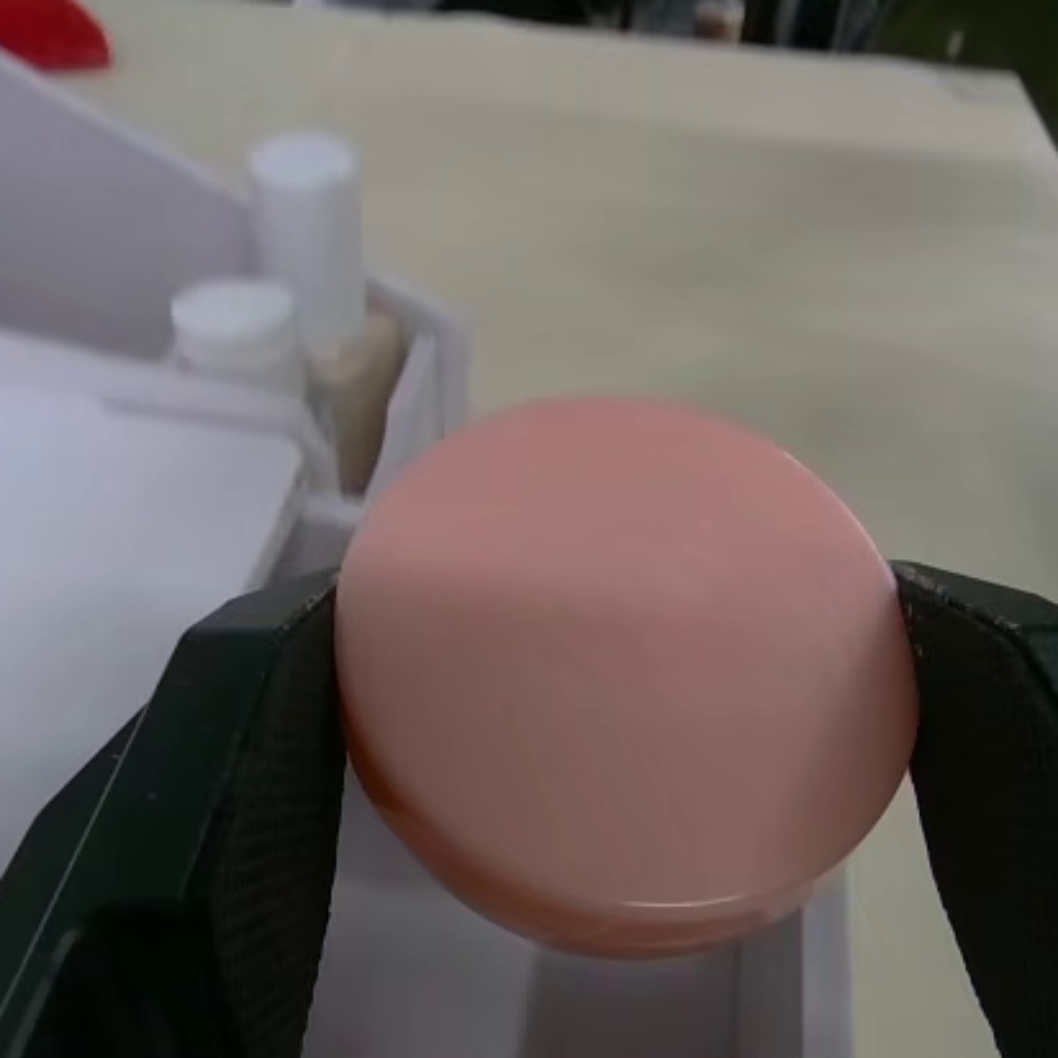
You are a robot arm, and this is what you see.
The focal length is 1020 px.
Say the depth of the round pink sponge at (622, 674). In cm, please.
8.9 cm, roughly.
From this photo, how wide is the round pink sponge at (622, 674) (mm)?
I'd say 52 mm.
